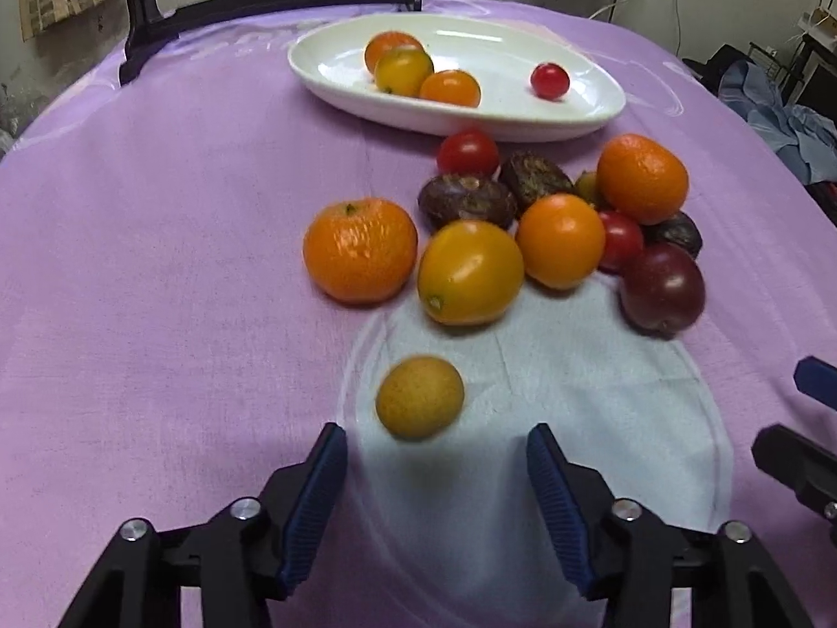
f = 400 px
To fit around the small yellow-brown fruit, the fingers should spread 28 millimetres.
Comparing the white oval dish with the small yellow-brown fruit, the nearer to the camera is the small yellow-brown fruit.
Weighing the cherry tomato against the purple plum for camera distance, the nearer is the purple plum.
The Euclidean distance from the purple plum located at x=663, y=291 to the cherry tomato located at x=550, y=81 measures 205 millimetres.
